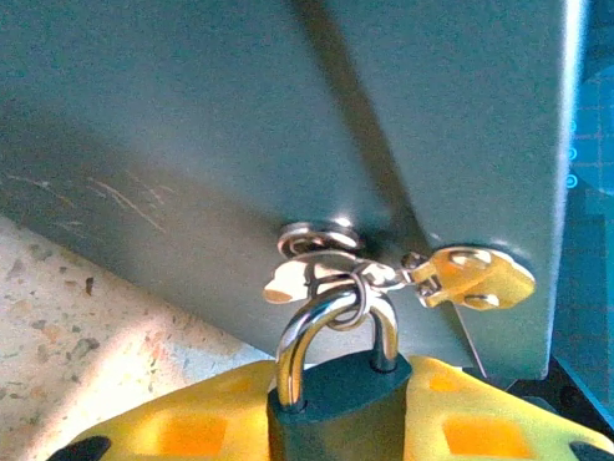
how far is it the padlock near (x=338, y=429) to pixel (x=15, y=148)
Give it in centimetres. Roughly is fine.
6 centimetres
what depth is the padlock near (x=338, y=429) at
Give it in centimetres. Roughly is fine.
8 centimetres
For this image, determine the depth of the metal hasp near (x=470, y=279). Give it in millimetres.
71 millimetres
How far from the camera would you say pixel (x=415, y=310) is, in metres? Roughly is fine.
0.10 metres
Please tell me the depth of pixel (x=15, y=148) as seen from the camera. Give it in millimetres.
65 millimetres
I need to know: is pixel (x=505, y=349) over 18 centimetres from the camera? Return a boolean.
false
